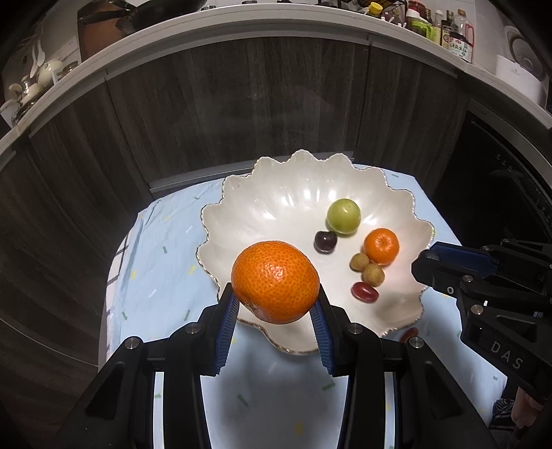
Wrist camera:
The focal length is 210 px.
Given the green fruit at (344, 212) and the dark cherry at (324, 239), the object that is smaller in reality is the dark cherry.
Vertical direction of the green fruit at (344, 212) from the cloth at (269, 398) in the frame: up
Camera depth of the green fruit at (344, 212) relative to the large orange mandarin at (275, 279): farther.
With the cloth at (269, 398) as reference, camera depth of the dark cherry: farther.
The vertical direction in the picture that takes the cloth at (269, 398) to the large orange mandarin is up.
